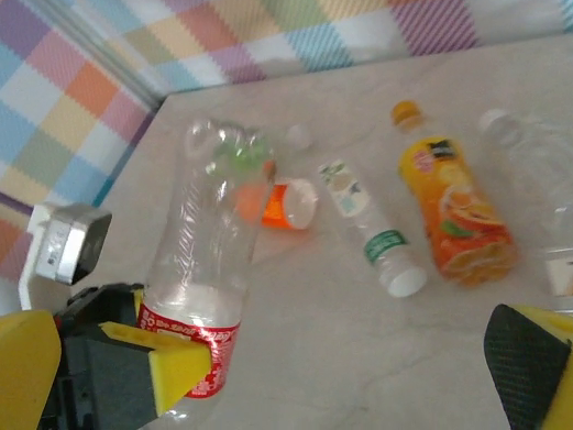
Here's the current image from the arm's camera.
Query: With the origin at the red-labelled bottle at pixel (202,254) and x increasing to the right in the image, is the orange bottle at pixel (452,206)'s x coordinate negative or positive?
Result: positive
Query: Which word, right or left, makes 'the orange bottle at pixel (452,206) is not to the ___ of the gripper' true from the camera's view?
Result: left
